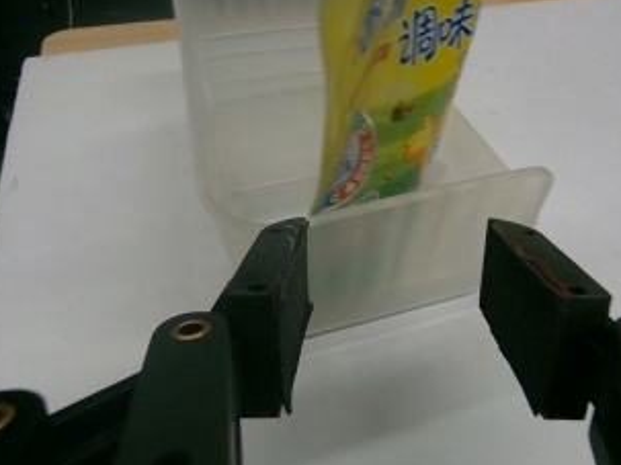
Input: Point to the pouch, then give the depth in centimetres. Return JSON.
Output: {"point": [386, 107], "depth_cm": 17.4}
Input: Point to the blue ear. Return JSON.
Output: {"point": null}
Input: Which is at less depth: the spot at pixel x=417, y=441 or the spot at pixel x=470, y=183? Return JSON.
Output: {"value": "spot at pixel x=470, y=183"}
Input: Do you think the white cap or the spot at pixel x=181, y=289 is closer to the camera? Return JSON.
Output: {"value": null}
